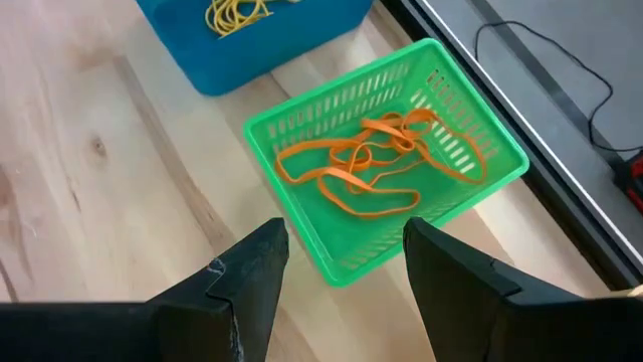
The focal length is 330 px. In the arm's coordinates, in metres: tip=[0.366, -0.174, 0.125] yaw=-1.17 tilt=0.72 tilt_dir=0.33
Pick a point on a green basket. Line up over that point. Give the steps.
Green basket: pixel (387, 151)
Going straight down, the gripper lands at: (329, 258)
Error right in the picture: about 0.050 m
Error up in the picture: about 0.086 m
Picture right, in the arm's axes = (cos(yaw), sin(yaw)) = (cos(-1.17), sin(-1.17)) = (0.390, -0.921)
Picture up, in the arm's axes = (-sin(yaw), cos(yaw)) = (0.921, 0.390)
Move = error right * picture right + error up * picture up = 0.050 * (0.390, -0.921) + 0.086 * (0.921, 0.390) = (0.099, -0.013) m
Target = tip + move = (0.366, -0.174) + (0.099, -0.013) = (0.465, -0.187) m
Distance to move = sqrt(0.099^2 + (-0.013)^2) = 0.100 m
Lined up already (within 0.02 m)? 0.100 >= 0.02, so no
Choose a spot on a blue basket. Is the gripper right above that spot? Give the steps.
Blue basket: pixel (271, 40)
Going straight down, the gripper lands at: (329, 258)
Error right in the picture: about -0.041 m
Error up in the picture: about 0.154 m
Picture right, in the arm's axes = (cos(yaw), sin(yaw)) = (cos(-1.17), sin(-1.17)) = (0.390, -0.921)
Picture up, in the arm's axes = (-sin(yaw), cos(yaw)) = (0.921, 0.390)
Move = error right * picture right + error up * picture up = -0.041 * (0.390, -0.921) + 0.154 * (0.921, 0.390) = (0.126, 0.098) m
Target = tip + move = (0.366, -0.174) + (0.126, 0.098) = (0.492, -0.076) m
Distance to move = sqrt(0.126^2 + 0.098^2) = 0.160 m
Lined up (within 0.02 m)? 0.160 >= 0.02, so no
